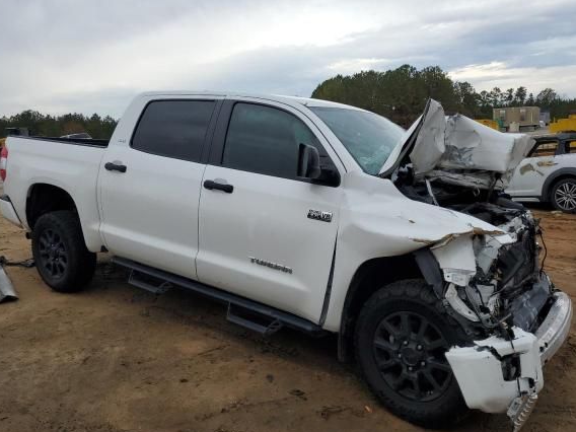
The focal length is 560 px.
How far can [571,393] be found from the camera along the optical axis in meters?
3.66

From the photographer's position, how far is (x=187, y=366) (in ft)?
13.1

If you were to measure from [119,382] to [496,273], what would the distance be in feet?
8.33

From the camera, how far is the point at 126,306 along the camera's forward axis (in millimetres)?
5246

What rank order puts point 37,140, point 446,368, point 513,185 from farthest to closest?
point 513,185 > point 37,140 > point 446,368

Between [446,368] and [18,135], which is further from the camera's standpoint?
[18,135]

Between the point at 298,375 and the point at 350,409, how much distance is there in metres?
0.54

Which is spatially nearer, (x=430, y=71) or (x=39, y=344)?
(x=39, y=344)

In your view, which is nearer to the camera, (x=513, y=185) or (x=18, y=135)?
(x=18, y=135)

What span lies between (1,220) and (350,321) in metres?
8.62

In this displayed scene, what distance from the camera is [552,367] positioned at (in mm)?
4028

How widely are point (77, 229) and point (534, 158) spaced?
30.9ft

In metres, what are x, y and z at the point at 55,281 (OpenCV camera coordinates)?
(-2.31, 0.65, 5.50)

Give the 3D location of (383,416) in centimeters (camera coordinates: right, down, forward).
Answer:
(58, 121, 339)

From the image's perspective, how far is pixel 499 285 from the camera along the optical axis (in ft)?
10.7

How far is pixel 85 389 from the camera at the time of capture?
3.68 m

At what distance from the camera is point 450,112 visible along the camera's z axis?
4.26m

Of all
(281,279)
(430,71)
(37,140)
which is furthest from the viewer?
(430,71)

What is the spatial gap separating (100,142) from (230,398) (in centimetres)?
359

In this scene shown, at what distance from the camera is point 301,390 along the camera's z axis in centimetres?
370

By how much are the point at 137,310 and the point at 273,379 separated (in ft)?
6.11

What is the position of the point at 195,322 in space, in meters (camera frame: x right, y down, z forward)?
(-0.81, 0.93, 4.84)

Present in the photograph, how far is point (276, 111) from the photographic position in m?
4.03
